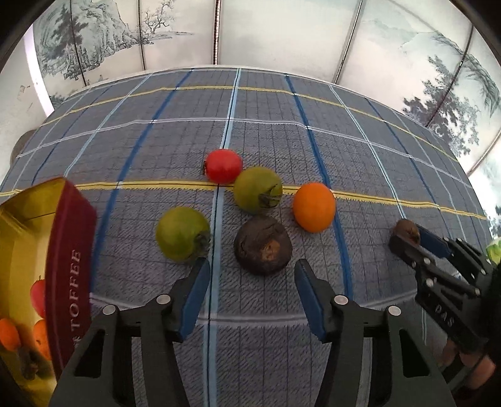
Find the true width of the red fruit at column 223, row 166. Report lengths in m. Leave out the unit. 0.032
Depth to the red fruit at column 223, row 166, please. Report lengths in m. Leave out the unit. 0.148
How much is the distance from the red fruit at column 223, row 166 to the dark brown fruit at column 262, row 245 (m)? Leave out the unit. 0.071
